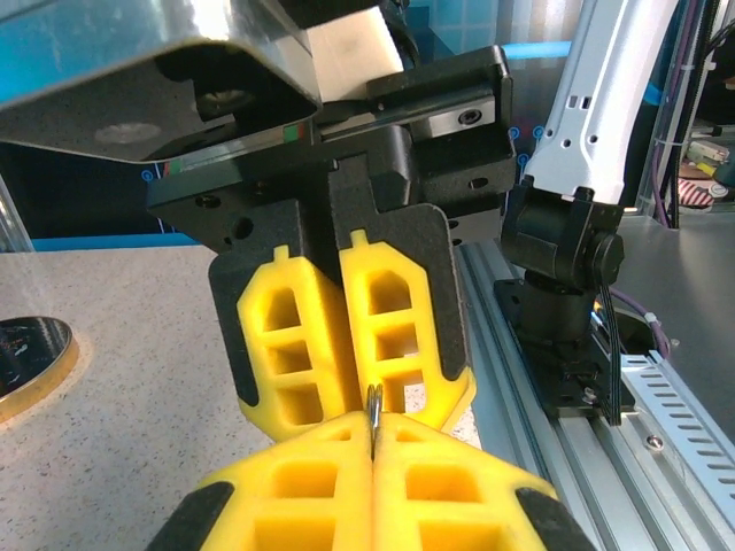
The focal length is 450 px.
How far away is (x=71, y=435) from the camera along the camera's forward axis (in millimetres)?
355

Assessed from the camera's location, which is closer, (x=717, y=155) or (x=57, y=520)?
(x=57, y=520)

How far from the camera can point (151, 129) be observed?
0.084 metres

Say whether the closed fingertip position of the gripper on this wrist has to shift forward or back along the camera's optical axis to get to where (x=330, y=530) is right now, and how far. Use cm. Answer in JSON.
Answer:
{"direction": "back", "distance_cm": 3.5}

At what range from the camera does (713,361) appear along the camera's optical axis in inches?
15.33

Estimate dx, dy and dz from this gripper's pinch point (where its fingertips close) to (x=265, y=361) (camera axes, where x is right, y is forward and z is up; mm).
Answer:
(-26, 15, 13)

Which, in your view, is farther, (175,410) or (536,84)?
(536,84)

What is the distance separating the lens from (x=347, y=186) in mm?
105

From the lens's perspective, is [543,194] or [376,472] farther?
[543,194]

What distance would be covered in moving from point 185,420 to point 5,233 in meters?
0.585

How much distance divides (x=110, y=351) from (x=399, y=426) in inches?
17.90

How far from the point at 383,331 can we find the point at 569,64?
12.56 inches

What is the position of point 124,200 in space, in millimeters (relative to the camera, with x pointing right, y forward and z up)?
(-389, 712, 119)

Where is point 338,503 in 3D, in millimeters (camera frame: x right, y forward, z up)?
(-4, 60, -31)

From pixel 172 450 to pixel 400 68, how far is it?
0.329 meters

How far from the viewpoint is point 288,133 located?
0.368 ft

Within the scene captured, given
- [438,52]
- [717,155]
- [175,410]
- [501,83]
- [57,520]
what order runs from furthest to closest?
[717,155]
[438,52]
[175,410]
[57,520]
[501,83]

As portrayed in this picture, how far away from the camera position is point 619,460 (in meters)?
0.308

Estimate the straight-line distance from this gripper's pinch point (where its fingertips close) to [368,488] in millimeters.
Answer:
30

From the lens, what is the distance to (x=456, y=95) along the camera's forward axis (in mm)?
109

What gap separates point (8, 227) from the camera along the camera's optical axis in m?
0.711

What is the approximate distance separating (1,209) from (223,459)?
646mm

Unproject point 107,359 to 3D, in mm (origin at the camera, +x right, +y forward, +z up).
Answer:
(-257, 438, -84)

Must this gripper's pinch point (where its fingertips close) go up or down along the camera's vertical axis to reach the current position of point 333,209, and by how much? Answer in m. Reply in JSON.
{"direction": "up", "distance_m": 0.050}

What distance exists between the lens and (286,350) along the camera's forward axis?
0.109 m

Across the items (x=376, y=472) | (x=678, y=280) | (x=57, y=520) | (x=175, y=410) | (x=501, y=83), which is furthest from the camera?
(x=678, y=280)

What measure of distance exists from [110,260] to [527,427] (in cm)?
59.1
